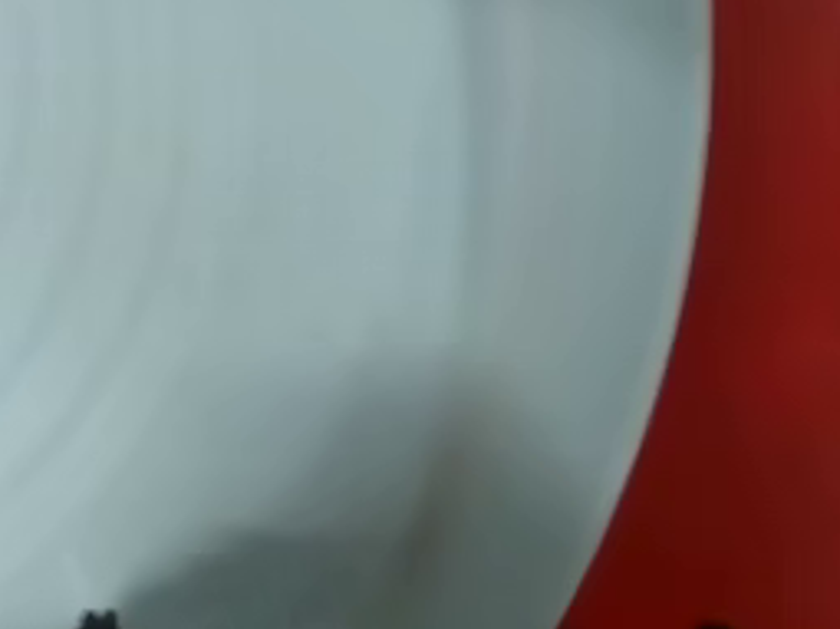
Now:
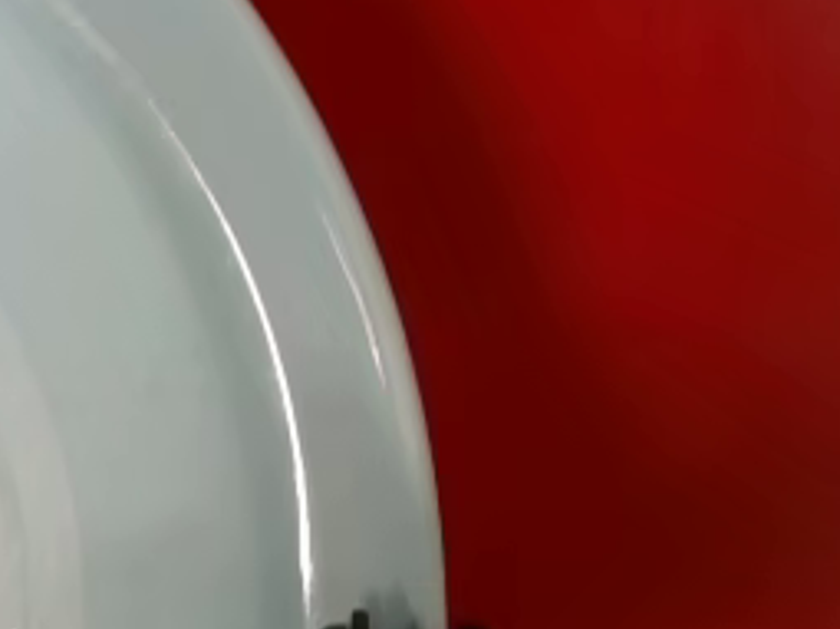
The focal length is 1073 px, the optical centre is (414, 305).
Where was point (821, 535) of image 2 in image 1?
out of view
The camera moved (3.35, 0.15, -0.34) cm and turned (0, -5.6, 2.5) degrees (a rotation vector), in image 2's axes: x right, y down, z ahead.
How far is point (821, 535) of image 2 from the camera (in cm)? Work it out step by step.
In image 1: out of view, so can't triangulate
Depth by eye: about 10.9 cm
